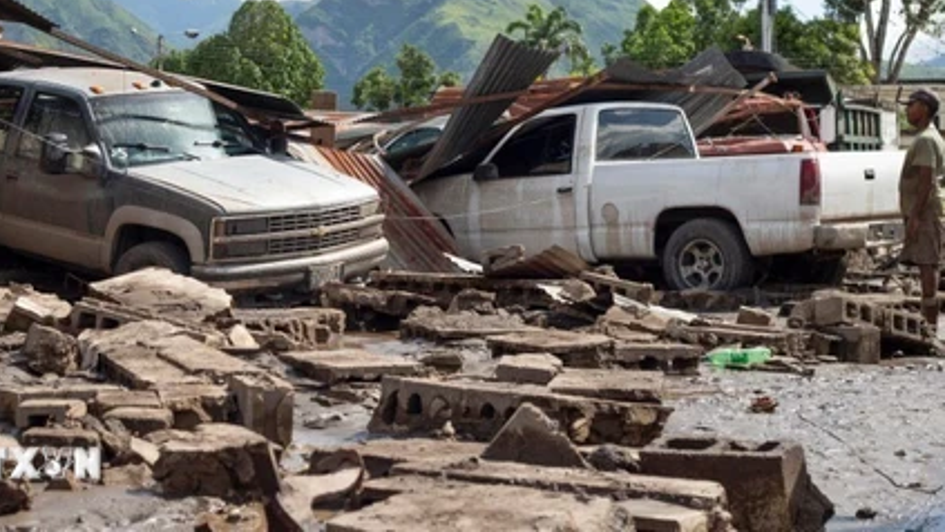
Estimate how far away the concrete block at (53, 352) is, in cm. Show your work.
Edge pixels: (21, 349), (78, 349)
True span ≈ 30.9 cm
Span in the image = 78 - 21 = 57 px
Focal length ≈ 1490 px
Distance from the camera = focal length × true span / span in the image = 1490 × 30.9 / 57 = 807.7 cm
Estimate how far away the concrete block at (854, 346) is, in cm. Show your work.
Edge pixels: (827, 332), (880, 332)
True span ≈ 34.9 cm
Span in the image = 880 - 827 = 53 px
Distance from the camera = focal length × true span / span in the image = 1490 × 34.9 / 53 = 981.2 cm
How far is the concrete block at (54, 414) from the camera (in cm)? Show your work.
Edge pixels: (13, 416), (87, 404)
True span ≈ 32.0 cm
Span in the image = √((87 - 13)² + (416 - 404)²) = 75 px
Distance from the camera = focal length × true span / span in the image = 1490 × 32.0 / 75 = 635.7 cm
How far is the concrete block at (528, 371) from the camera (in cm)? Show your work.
Edge pixels: (494, 369), (562, 368)
True span ≈ 34.6 cm
Span in the image = √((562 - 494)² + (369 - 368)²) = 68 px
Distance from the camera = focal length × true span / span in the image = 1490 × 34.6 / 68 = 758.1 cm
